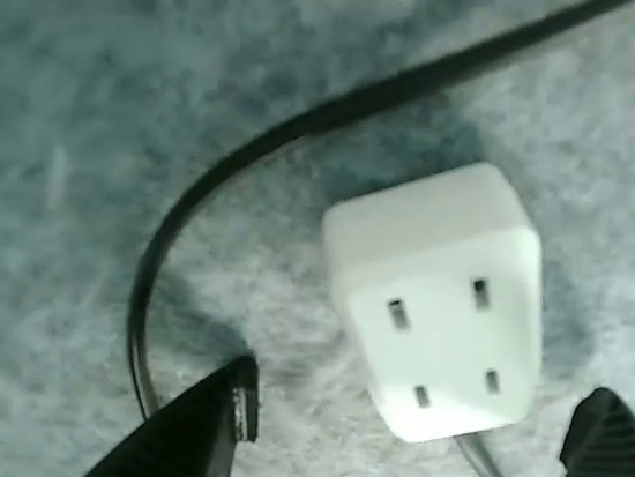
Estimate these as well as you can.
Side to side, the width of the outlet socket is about 3.2 cm.
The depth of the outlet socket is 8.4 cm.
